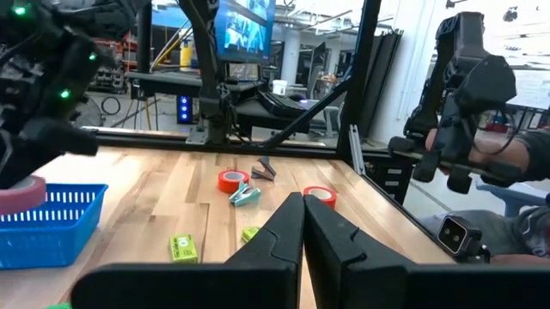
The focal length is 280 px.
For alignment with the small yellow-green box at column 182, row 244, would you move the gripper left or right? Left for the small yellow-green box at column 182, row 244.
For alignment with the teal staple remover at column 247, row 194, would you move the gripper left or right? Left for the teal staple remover at column 247, row 194.
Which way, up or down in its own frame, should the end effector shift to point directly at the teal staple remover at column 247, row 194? Move the gripper down.
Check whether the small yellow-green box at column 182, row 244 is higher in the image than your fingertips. No.
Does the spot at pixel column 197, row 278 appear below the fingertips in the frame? Yes.
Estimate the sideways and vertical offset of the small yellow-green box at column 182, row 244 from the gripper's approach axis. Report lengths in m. Go 0.135m left and 0.175m down.
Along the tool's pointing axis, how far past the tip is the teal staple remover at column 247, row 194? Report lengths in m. It's 0.370m.
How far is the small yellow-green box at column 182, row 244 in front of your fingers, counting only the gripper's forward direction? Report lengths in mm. 204mm in the pointing direction.
